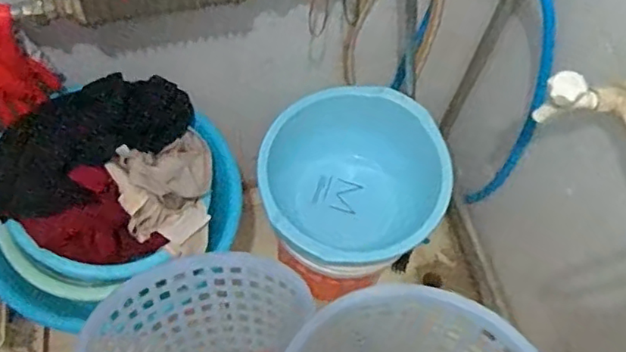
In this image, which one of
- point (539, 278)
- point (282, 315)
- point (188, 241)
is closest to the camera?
point (282, 315)

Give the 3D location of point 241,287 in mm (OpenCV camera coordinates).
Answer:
(-95, 145, 758)

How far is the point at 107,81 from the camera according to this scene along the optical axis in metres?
0.963

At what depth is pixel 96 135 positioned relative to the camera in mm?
957

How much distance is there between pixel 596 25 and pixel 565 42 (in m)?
0.063

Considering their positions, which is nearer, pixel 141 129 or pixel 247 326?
pixel 247 326

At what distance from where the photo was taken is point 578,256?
41.40 inches

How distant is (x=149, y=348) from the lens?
746 millimetres

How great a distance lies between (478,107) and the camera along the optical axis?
1.283 metres

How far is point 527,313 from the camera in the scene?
1.210 metres

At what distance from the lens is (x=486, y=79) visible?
4.066 ft

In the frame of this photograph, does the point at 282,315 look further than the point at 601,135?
No

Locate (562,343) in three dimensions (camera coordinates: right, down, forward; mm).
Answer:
(437, 301, 1122)

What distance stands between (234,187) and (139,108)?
0.705ft

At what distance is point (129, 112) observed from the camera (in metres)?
0.986

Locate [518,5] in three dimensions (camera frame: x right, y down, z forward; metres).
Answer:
(0.346, -0.294, 1.079)

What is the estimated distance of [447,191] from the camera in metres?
1.095

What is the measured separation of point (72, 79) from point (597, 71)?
2.831 feet

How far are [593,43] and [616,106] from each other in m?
0.130

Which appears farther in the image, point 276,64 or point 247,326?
point 276,64

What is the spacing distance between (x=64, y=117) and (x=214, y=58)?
1.048ft

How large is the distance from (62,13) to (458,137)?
867 mm

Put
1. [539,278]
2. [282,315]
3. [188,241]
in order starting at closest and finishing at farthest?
[282,315]
[188,241]
[539,278]
